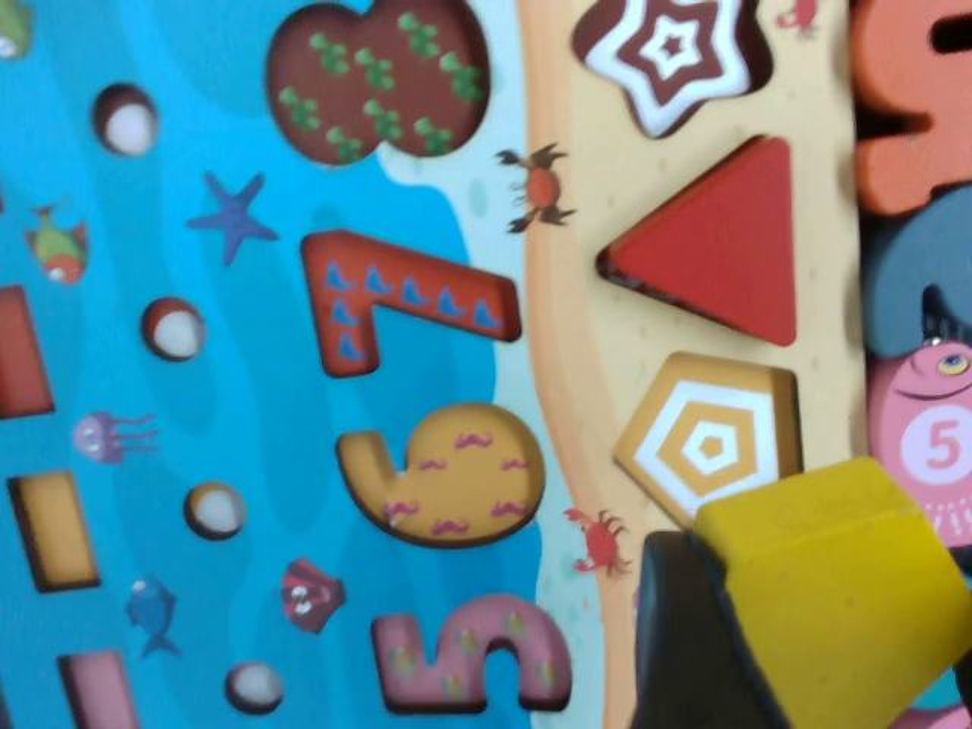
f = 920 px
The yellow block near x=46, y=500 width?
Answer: 1.2 cm
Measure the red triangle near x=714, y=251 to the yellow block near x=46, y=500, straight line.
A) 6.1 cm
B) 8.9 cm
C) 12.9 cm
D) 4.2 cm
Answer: C)
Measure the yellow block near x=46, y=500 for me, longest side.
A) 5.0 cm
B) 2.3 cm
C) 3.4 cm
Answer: B)
